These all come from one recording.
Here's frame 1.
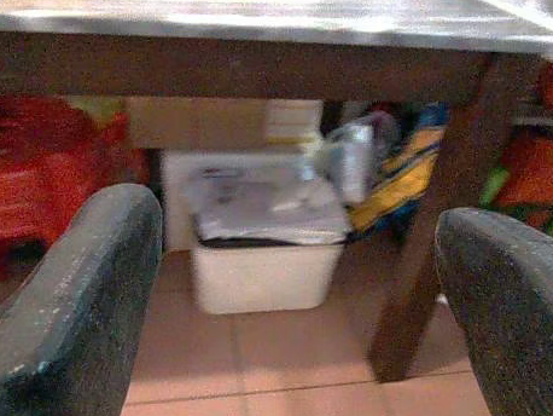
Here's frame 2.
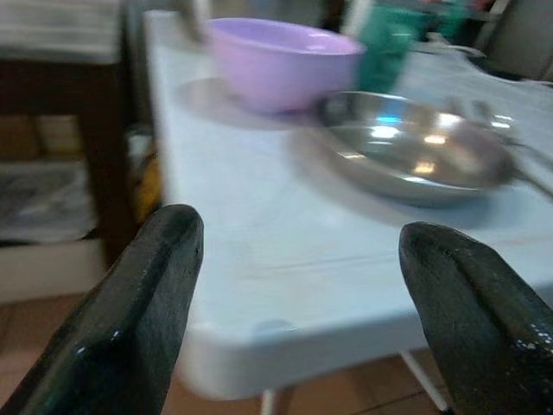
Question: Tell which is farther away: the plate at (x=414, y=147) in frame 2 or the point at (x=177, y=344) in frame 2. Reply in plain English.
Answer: The plate at (x=414, y=147) in frame 2 is further away.

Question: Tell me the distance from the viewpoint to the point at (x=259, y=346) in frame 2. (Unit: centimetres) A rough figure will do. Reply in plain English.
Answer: The camera is 15 centimetres from the point at (x=259, y=346) in frame 2.

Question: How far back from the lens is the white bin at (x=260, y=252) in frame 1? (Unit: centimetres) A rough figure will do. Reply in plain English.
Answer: It's about 98 centimetres away.

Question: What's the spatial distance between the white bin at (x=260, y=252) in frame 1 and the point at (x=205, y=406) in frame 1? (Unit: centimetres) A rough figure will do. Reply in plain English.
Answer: 31 centimetres

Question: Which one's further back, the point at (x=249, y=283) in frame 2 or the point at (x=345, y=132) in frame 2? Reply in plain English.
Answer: I'd go with the point at (x=345, y=132) in frame 2.

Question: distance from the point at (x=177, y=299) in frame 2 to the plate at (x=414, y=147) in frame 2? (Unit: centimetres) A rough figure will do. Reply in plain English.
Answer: 29 centimetres

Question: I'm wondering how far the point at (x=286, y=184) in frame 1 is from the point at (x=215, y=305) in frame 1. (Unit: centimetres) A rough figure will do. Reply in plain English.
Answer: Roughly 30 centimetres.

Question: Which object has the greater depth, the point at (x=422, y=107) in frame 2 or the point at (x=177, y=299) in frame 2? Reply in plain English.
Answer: That would be the point at (x=422, y=107) in frame 2.

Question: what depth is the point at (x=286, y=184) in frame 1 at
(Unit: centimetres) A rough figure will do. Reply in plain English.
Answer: 108 centimetres from the camera.

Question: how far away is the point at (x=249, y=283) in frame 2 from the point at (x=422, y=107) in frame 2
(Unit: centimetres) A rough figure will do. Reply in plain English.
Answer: My estimate is 25 centimetres.

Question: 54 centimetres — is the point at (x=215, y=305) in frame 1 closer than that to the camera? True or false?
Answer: false

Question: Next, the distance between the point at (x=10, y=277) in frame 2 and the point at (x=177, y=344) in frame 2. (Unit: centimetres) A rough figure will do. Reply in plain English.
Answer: Looks like 104 centimetres.

